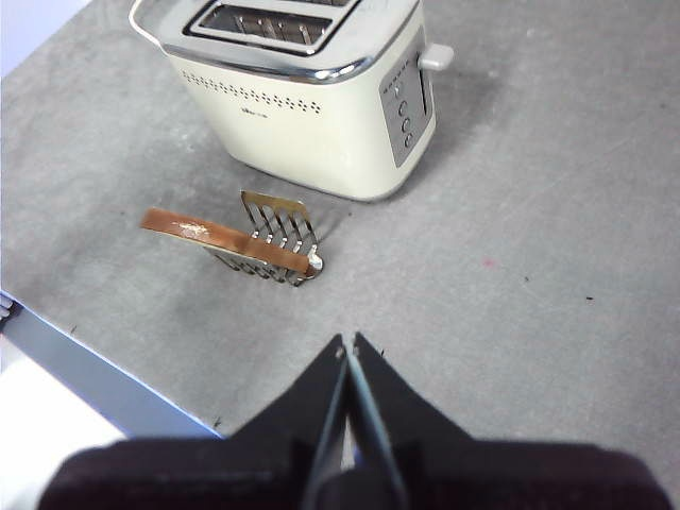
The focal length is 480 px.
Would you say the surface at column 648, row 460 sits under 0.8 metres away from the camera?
yep
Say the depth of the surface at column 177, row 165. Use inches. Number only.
24.9
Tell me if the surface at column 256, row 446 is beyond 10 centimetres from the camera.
nope
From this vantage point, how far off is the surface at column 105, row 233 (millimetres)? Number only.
597
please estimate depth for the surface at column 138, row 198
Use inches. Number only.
24.3
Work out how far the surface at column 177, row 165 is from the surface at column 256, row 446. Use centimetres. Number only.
63.0
